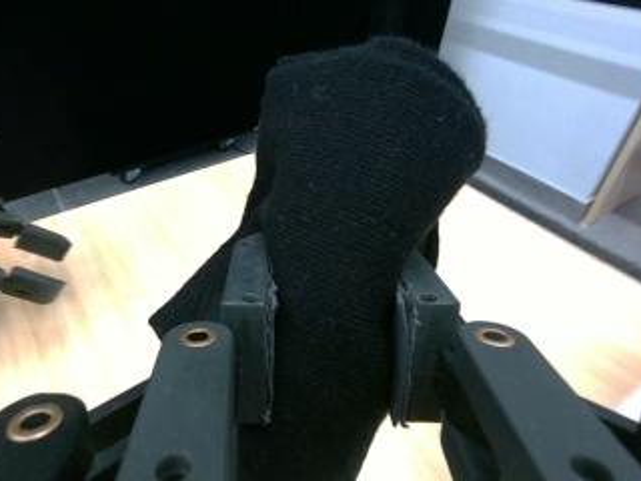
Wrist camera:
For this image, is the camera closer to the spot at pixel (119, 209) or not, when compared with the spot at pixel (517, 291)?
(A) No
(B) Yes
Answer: (A)
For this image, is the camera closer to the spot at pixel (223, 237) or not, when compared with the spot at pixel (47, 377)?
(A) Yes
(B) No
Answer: (B)
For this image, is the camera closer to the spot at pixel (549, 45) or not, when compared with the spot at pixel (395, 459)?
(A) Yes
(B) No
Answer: (B)
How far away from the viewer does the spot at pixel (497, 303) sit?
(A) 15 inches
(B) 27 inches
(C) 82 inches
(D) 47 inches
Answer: (A)
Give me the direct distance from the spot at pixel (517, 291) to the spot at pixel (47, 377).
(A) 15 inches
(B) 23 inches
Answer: (A)
